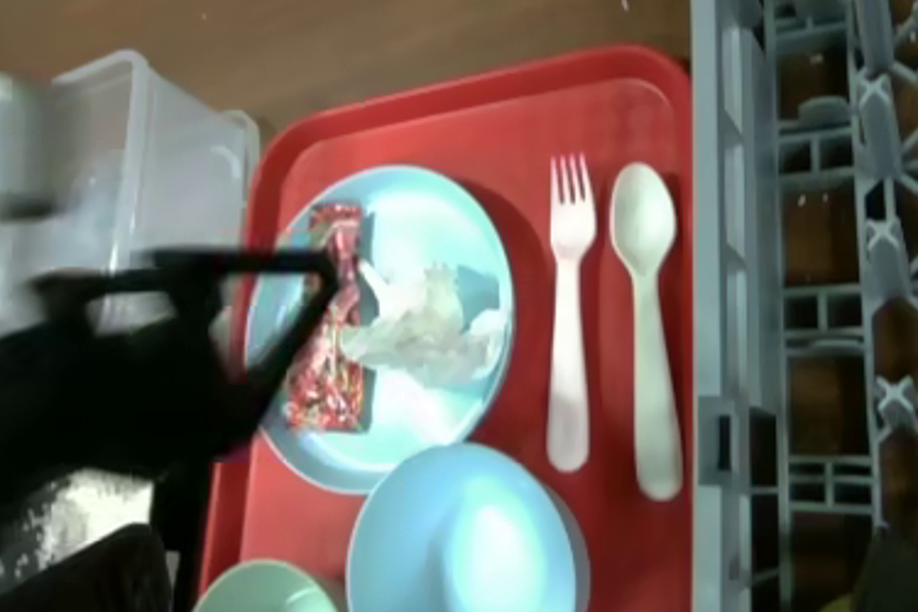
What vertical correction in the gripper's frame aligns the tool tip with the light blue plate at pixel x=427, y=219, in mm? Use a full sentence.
In the tool frame, the vertical correction needed to align with the light blue plate at pixel x=427, y=219 is 91mm down.
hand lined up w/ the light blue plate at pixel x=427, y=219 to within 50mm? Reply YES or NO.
NO
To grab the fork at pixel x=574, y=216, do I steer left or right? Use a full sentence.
The lateral correction needed for the fork is to the right.
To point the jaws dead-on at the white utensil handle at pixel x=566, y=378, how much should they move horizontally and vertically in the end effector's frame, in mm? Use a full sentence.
The alignment correction needed for the white utensil handle at pixel x=566, y=378 in the gripper's frame is 24mm to the right and 137mm down.
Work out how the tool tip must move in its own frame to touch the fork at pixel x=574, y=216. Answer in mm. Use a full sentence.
In the end effector's frame, the offset from the fingertips to the fork at pixel x=574, y=216 is 29mm to the right, 72mm down and 314mm forward.
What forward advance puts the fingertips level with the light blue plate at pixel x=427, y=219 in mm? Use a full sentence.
The fingertips would draw even with the light blue plate at pixel x=427, y=219 after a forward move of 360mm.
